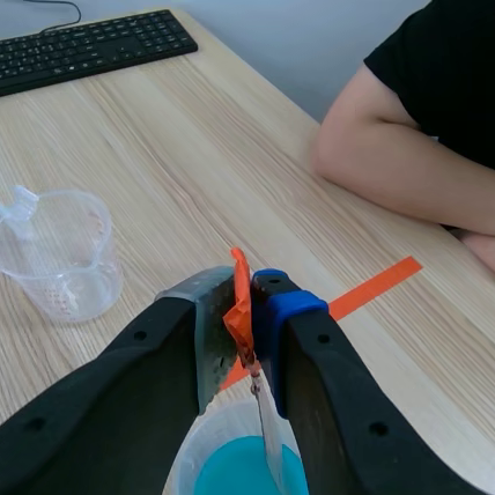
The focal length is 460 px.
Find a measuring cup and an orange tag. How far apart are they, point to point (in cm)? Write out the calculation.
Measuring cup: pixel (49, 242), depth ~ 40.3 cm
Orange tag: pixel (237, 320), depth ~ 11.1 cm
Difference in the image plane ~ 20.7 cm
Depth difference = 40.3 - 11.1 = 29.2 cm
Straight-line distance = sqrt(difference in the image plane**2 + depth difference**2) = sqrt(20.7**2 + 29.2**2) = 35.8 cm
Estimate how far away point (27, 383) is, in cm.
36.9
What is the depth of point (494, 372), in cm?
40.7
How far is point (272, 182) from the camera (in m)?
0.538
